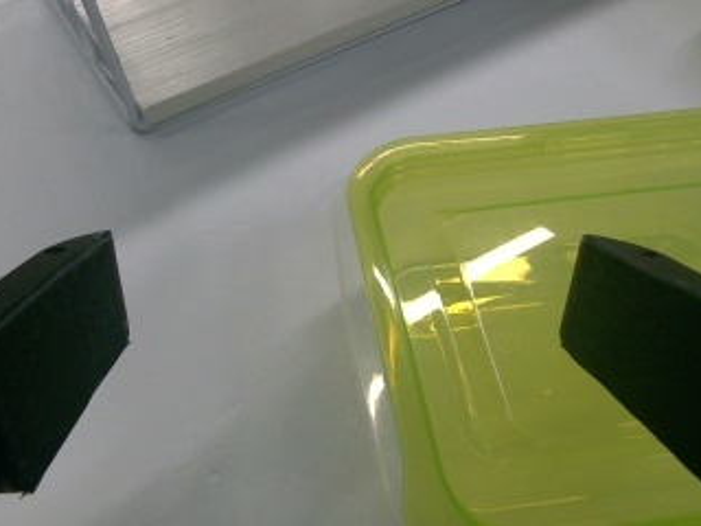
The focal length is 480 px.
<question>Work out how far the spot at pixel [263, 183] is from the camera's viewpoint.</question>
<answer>20cm.</answer>
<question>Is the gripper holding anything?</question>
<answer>No, the gripper's fingers are open with nothing gripped between them.</answer>
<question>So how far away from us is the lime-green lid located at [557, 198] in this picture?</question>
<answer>20cm.</answer>
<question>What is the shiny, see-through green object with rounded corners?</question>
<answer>It looks like a plastic lid on a clear container.</answer>
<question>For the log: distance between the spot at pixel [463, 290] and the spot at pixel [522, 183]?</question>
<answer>5cm.</answer>
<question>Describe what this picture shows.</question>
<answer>Two dark gripper fingers are over a pale surface with a translucent green plastic lid on the right and part of a silvery, straight-edged object at the top left.</answer>
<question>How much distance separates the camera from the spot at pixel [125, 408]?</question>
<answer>14cm.</answer>
